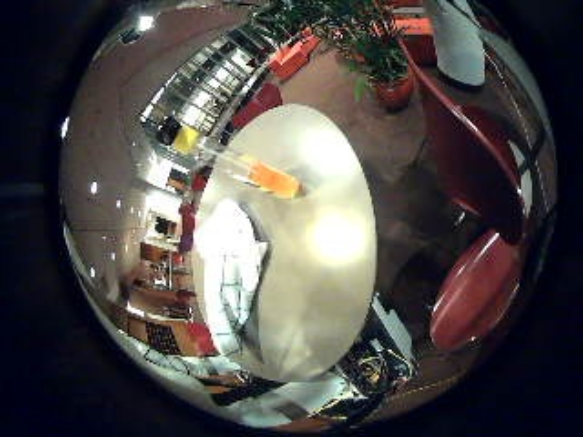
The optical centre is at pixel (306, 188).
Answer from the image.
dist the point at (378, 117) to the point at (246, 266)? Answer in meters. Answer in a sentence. As the crow flies, the point at (378, 117) to the point at (246, 266) is 1.398 m.
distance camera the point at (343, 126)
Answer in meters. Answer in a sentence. Measured from the camera, the point at (343, 126) is 1.344 m away.
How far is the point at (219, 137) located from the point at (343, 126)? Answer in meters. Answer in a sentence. The distance separating the point at (219, 137) and the point at (343, 126) is roughly 4.284 m.
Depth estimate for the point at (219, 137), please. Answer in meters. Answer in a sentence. The photo places the point at (219, 137) at a depth of 3.892 m.
